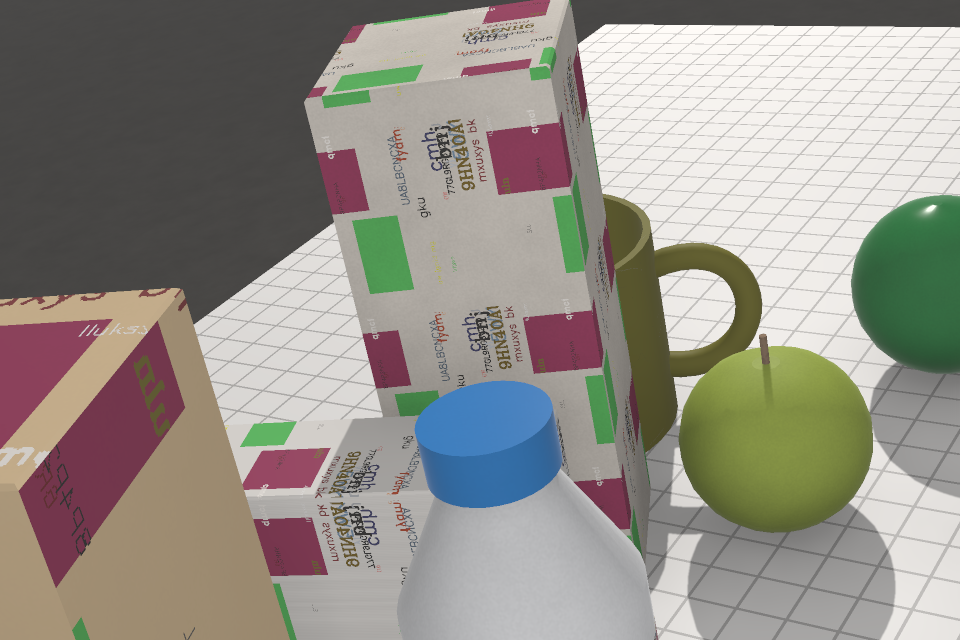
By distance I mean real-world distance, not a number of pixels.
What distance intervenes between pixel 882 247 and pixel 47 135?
3.220 m

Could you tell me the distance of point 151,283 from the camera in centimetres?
272.5

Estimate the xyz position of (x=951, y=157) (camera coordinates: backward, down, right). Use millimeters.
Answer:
(-771, -79, 229)

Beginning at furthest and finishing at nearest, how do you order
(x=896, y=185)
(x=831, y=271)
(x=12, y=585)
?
(x=896, y=185) > (x=831, y=271) > (x=12, y=585)

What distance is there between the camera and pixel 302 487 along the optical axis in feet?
1.481

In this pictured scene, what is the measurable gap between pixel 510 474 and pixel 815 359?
21.8 centimetres

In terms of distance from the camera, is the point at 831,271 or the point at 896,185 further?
the point at 896,185

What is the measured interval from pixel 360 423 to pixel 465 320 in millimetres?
45

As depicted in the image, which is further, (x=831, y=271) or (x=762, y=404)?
(x=831, y=271)

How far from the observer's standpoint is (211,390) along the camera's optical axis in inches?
11.29

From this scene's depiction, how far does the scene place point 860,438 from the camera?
509 millimetres

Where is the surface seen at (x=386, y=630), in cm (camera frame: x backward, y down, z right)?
(-46.5, 9.1, -2.7)

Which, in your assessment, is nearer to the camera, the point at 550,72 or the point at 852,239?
the point at 550,72

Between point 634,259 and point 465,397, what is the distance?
0.745 ft

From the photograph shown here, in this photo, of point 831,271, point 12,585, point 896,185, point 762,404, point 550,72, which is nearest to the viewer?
point 12,585

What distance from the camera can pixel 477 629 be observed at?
33.6 centimetres

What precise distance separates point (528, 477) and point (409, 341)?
0.153 m

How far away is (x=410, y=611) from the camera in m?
0.351

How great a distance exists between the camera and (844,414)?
506 mm

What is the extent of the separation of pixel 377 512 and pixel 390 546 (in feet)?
0.039

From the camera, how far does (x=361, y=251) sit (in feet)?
1.527

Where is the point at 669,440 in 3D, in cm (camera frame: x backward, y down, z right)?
(-59.6, 4.5, 7.1)

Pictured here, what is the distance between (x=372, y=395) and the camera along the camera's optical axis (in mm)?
669
